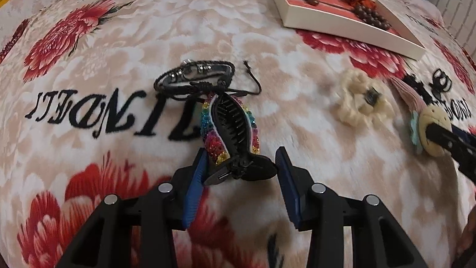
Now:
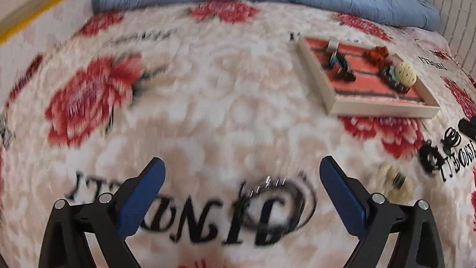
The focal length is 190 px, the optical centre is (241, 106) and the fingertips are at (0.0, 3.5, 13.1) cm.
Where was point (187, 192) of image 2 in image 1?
[117, 87]
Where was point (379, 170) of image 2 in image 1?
[343, 75]
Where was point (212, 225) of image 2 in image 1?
[130, 116]
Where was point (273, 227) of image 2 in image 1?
[195, 120]
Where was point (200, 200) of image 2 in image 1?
[127, 93]
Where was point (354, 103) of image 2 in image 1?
[312, 12]
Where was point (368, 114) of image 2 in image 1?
[334, 33]
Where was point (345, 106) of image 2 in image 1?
[302, 16]
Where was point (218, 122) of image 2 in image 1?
[164, 31]
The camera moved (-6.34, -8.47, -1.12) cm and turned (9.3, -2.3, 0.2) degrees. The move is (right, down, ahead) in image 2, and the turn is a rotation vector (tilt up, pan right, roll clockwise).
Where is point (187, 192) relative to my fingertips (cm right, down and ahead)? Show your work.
Same point in image 1: (117, 87)
Lens distortion: too large to triangulate
Depth ~ 18.3 cm
Right of the camera ~ -5.8 cm
Down from the camera ~ 9.3 cm
Offset = (right, down, depth) - fingertips = (-5.8, 9.3, 18.3) - (0.0, 3.5, 13.1) = (-5.8, 5.8, 5.2) cm
Between the fingers? no
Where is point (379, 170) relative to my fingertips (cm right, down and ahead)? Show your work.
Same point in image 1: (343, 75)
Lens distortion: too large to triangulate
Depth ~ 17.8 cm
Right of the camera ~ 17.1 cm
Down from the camera ~ 8.0 cm
Offset = (right, down, depth) - fingertips = (17.1, 8.0, 17.8) - (0.0, 3.5, 13.1) = (17.1, 4.5, 4.7) cm
Between the fingers? no
